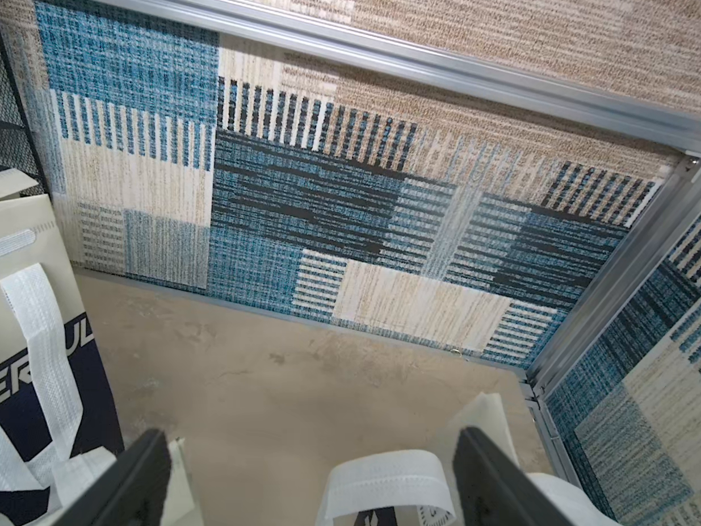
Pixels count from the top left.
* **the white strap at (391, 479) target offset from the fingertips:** Right by 4 cm, down by 10 cm, forward by 6 cm.
